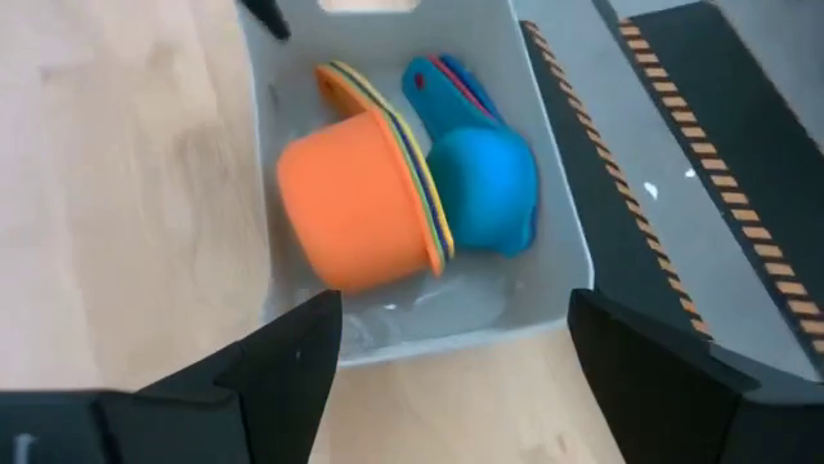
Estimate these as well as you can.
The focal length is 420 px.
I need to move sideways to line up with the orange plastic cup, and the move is 39 mm left.
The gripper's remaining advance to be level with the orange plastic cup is 82 mm.
